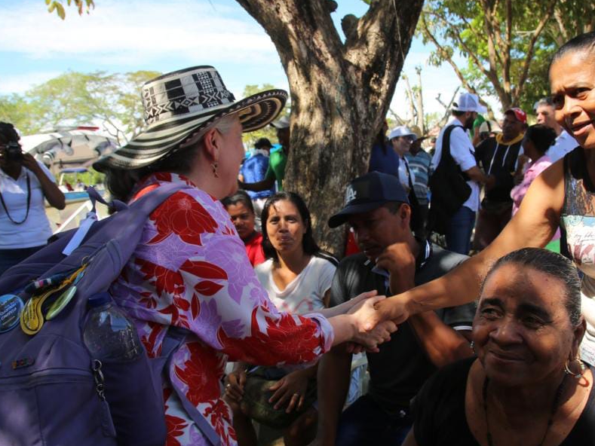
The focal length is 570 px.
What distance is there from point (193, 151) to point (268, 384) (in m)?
1.74

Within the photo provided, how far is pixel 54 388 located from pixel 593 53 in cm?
177

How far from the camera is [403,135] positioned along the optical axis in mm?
10301

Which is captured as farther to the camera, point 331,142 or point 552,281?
point 331,142

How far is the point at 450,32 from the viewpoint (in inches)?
637

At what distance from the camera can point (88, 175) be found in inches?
1391

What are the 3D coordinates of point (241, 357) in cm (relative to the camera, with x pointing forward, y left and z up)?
(154, 15, -36)

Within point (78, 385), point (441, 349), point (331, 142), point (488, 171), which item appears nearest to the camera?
point (78, 385)

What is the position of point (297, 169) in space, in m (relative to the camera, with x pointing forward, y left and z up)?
(4.63, 0.00, 0.43)

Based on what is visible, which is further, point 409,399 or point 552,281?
point 409,399

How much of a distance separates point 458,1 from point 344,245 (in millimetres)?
10423

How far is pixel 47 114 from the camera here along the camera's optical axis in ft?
223

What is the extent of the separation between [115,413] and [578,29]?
14184 millimetres

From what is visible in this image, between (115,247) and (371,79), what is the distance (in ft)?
11.8

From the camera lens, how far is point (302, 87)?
4.55 m

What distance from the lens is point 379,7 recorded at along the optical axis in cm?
451

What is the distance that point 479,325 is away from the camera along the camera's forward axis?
5.24ft

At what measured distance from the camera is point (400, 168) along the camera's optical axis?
6.81 m

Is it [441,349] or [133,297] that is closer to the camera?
[133,297]

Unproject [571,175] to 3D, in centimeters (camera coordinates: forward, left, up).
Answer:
(199, -97, 17)

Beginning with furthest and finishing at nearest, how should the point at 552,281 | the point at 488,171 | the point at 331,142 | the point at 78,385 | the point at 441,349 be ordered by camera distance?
the point at 488,171
the point at 331,142
the point at 441,349
the point at 552,281
the point at 78,385

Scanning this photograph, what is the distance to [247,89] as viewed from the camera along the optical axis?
7755 centimetres

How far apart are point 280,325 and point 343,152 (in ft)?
10.2
